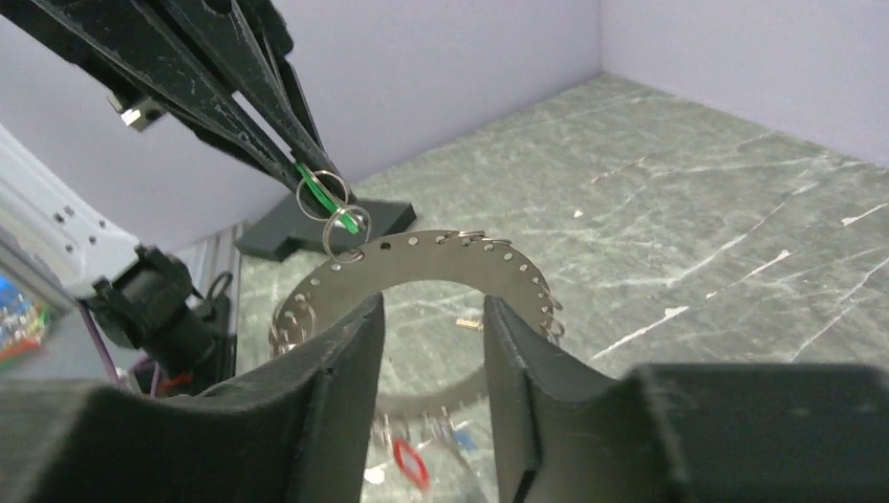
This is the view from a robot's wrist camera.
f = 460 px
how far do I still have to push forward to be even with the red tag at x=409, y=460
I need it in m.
0.024 meters.
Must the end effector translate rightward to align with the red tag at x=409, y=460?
No.
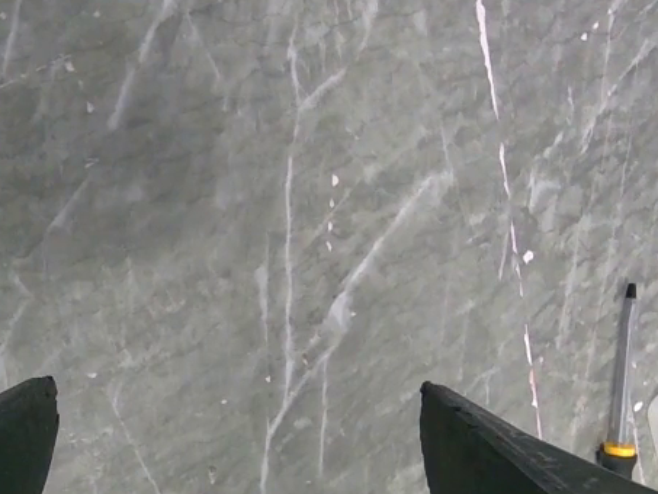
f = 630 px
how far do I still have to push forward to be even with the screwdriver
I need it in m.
0.096 meters.
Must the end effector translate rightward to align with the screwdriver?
Yes.
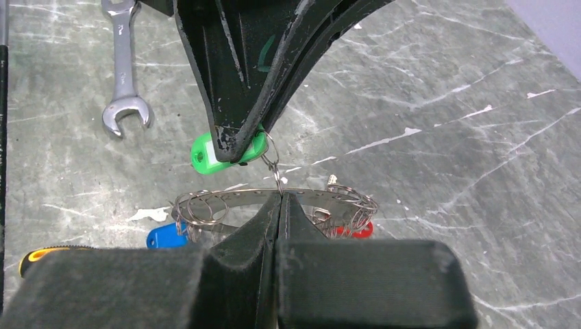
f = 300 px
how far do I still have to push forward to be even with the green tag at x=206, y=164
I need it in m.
0.020 meters.
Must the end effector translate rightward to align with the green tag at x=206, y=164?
No.
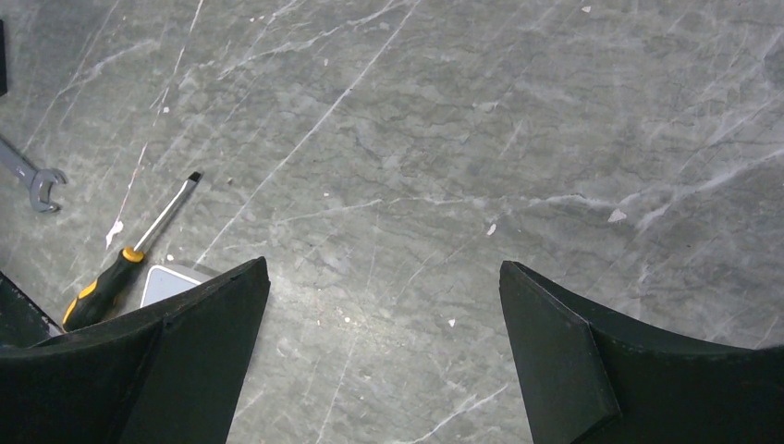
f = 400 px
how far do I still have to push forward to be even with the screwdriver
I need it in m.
0.092 meters.
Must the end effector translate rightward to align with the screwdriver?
No.
